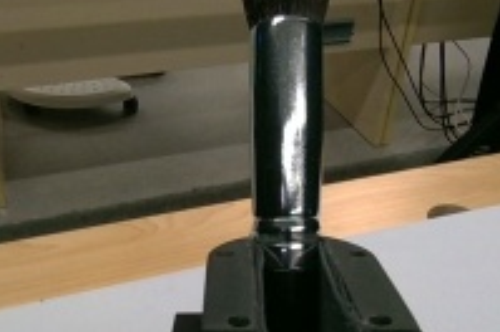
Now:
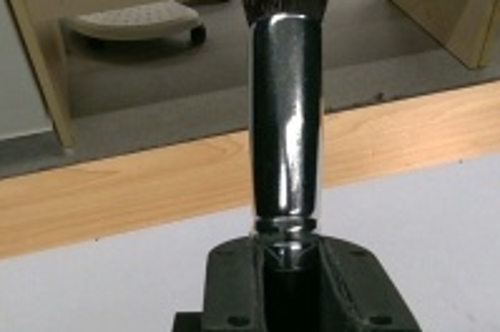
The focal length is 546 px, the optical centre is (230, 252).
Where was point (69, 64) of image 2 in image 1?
[5, 128]
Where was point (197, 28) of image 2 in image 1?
[130, 100]
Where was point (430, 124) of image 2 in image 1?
hidden
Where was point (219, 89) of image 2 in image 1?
[150, 157]
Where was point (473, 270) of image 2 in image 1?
hidden
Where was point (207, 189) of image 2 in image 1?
[129, 262]
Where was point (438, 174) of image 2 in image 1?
hidden
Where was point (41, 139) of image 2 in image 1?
out of view
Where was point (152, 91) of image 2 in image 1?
[85, 157]
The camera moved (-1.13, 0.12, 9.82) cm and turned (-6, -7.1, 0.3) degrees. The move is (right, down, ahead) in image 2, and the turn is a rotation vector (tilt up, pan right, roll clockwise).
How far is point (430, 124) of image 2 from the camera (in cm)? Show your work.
Same point in image 1: hidden, so can't triangulate
Depth by eye ≈ 35.8 cm
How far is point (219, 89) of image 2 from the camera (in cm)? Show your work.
Same point in image 1: (150, 157)
Lens distortion: small
Corrected for the turn = (150, 157) rotated by (6, 7.1, -0.3) degrees = (217, 98)
Parallax in y = 98 - 89 = 9 px, too small to triangulate
Depth by eye ≈ 154.1 cm
